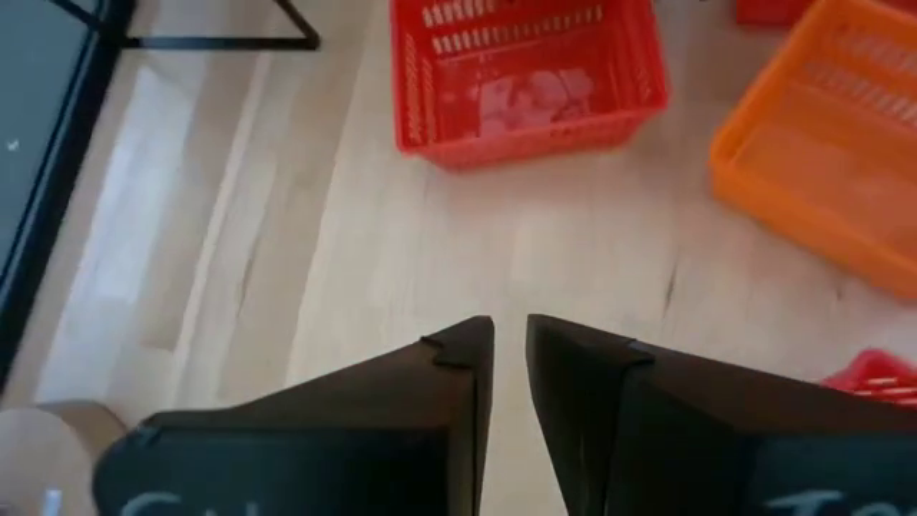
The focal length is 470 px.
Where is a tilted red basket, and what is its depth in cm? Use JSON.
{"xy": [523, 72], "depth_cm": 33.3}
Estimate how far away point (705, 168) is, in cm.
29.7
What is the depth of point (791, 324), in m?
0.277
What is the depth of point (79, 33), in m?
0.411
